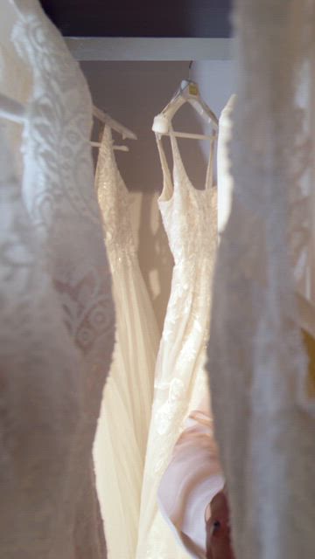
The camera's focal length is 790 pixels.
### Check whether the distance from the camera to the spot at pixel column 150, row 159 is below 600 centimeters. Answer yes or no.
yes

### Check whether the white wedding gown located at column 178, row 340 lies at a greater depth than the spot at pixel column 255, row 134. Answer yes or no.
yes

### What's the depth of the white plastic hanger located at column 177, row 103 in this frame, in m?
The depth is 2.577 meters.

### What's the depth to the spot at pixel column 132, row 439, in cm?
Estimated at 266.0 centimeters.

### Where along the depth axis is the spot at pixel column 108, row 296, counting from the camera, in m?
Estimated at 1.642 meters.

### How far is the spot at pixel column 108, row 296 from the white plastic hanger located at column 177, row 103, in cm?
approx 112.9 centimeters

